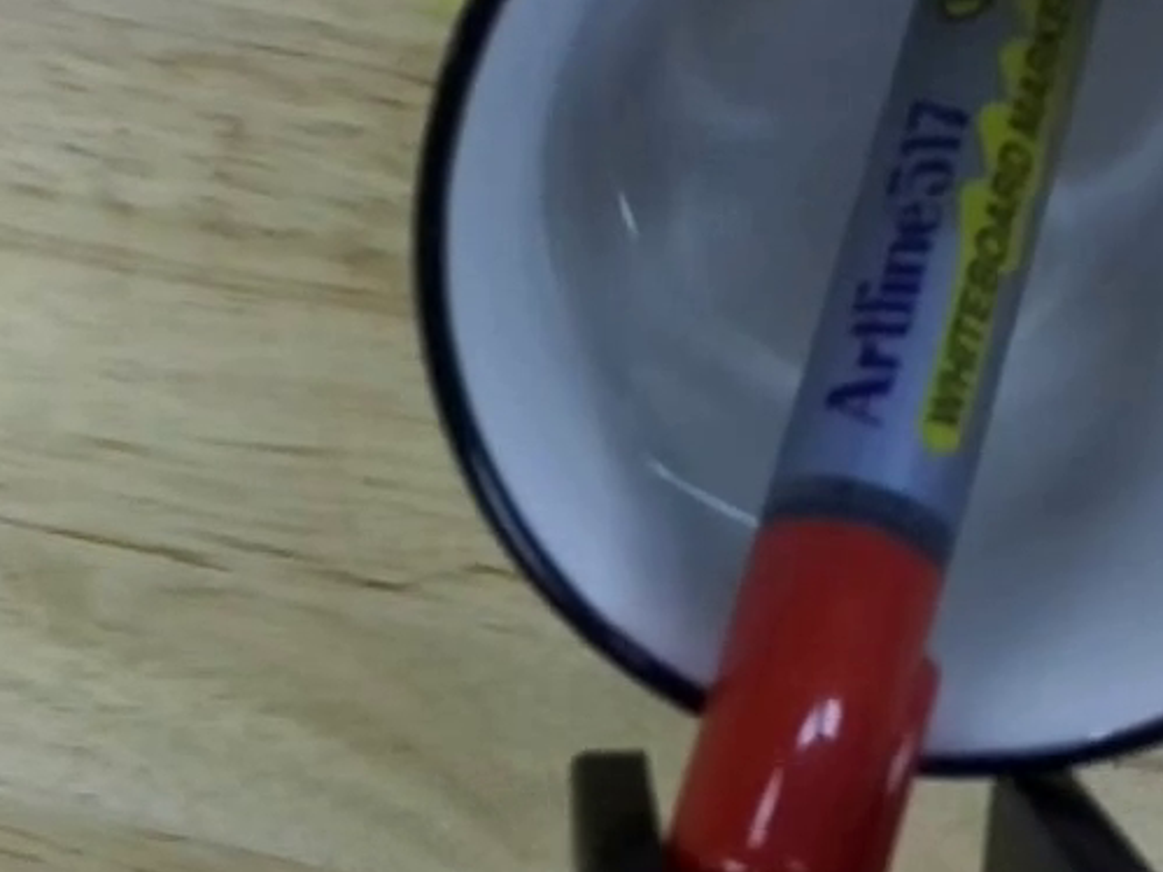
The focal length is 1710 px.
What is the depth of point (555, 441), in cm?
15.3
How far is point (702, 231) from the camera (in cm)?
21.8
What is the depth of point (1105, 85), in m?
0.20
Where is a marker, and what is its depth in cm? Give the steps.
Position in the image: (959, 243)
Opposite edges: (812, 345), (994, 393)
Apparent size = sqrt((994 - 812)^2 + (393 - 345)^2) = 188 px
Actual size: about 1.7 cm
Distance from the camera = focal length * actual size / apparent size = 1710 * 1.7 / 188 = 15.5 cm
